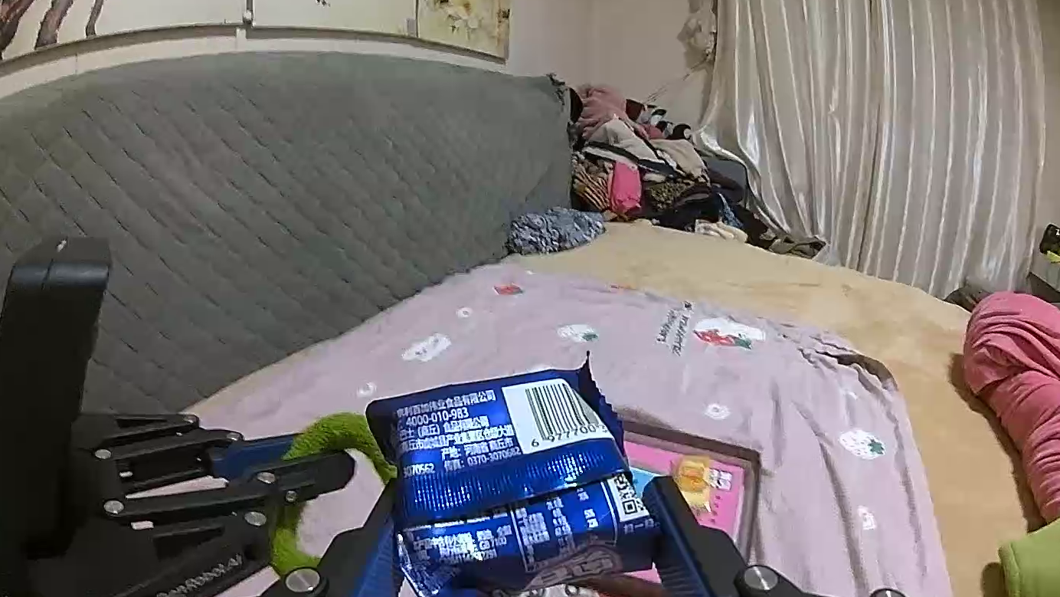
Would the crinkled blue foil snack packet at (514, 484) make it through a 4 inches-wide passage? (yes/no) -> Yes
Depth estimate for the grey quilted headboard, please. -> About 28.7 inches
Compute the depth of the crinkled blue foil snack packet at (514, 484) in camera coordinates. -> About 4.0 inches
